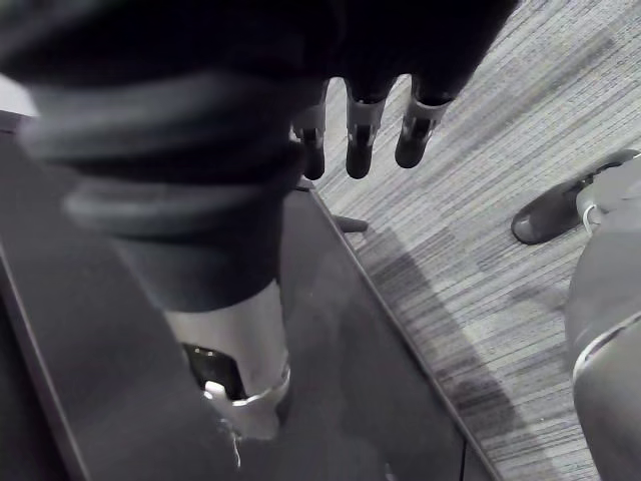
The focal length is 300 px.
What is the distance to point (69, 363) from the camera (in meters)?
0.132

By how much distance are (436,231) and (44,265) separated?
59.0cm

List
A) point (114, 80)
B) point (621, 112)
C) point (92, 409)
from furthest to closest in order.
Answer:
point (621, 112), point (92, 409), point (114, 80)

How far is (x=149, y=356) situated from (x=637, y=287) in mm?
239

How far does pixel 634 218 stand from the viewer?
0.186 m

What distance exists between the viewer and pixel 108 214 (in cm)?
4.9

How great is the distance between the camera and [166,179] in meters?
0.047

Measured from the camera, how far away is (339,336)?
30.7cm

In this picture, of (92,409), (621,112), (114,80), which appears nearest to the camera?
(114,80)

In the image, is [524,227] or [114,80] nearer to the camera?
[114,80]

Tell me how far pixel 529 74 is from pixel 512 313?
0.415 metres

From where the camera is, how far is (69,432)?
0.118 metres

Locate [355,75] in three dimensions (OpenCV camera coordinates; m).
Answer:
(0.011, -0.044, 0.075)

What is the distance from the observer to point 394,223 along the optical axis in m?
0.640

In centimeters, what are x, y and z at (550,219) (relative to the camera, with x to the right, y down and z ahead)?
(38.3, -5.1, 48.3)

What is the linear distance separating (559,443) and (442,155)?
1.801 ft

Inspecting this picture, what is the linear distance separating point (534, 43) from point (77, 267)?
2.329 feet

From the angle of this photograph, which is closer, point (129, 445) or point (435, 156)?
point (129, 445)

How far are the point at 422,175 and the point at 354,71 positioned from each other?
23.10 inches

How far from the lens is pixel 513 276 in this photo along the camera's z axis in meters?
0.536

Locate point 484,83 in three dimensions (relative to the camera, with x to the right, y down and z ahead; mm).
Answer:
(313, -306, 547)

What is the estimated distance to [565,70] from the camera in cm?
48.5
